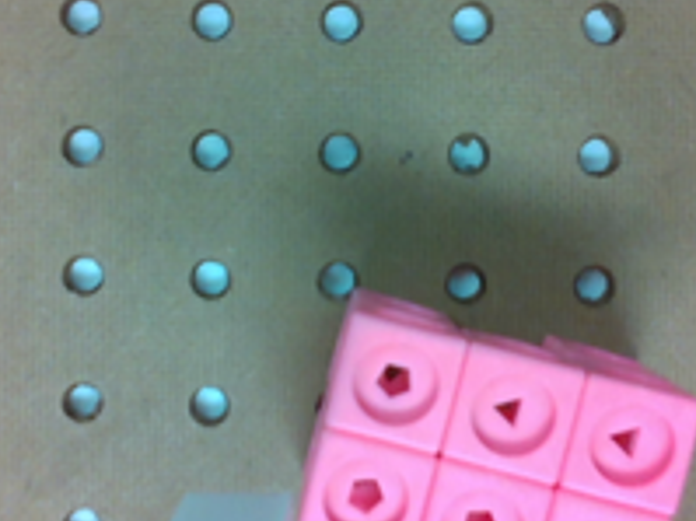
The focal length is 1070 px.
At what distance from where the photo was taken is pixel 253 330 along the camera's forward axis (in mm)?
202

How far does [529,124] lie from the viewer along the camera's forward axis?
0.655ft

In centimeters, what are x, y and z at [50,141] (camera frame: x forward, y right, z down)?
(20.0, -5.5, -2.2)

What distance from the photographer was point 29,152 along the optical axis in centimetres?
20.0

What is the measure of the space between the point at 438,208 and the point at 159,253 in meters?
0.053

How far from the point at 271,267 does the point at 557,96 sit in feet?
0.204

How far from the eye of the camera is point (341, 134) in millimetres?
200

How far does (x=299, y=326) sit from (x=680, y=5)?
9.2 cm

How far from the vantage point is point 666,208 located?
201mm

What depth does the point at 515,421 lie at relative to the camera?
16.5 centimetres

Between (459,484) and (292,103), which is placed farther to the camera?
(292,103)

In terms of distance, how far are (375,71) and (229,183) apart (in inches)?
1.36

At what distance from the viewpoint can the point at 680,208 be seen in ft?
0.659

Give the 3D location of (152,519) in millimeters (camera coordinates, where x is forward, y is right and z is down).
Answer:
(205, -37, 49)

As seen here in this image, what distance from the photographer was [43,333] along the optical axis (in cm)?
20.2

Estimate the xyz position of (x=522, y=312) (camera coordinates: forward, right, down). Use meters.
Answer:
(0.202, 0.033, 0.010)

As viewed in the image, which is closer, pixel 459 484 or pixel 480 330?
pixel 459 484

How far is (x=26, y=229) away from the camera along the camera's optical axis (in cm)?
20.1

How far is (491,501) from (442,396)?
17 millimetres

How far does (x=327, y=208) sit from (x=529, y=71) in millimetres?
45
